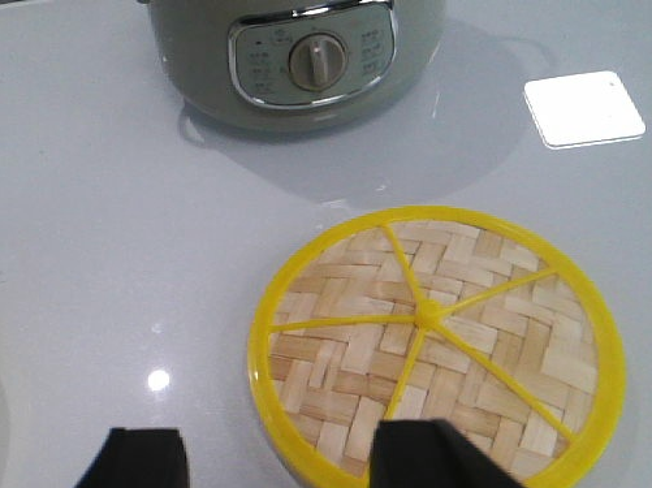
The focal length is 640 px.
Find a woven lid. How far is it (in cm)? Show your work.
Position in the image: (437, 344)
Edges: (249, 374), (621, 341)
Size in the image = sqrt((621 - 249)^2 + (374 - 341)^2) = 373 px
Actual size ≈ 21.9 cm
Distance = focal length * actual size / size in the image = 640 * 21.9 / 373 = 37.6 cm
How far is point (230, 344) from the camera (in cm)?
43.5
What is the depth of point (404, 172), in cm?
50.4
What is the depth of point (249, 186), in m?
0.52
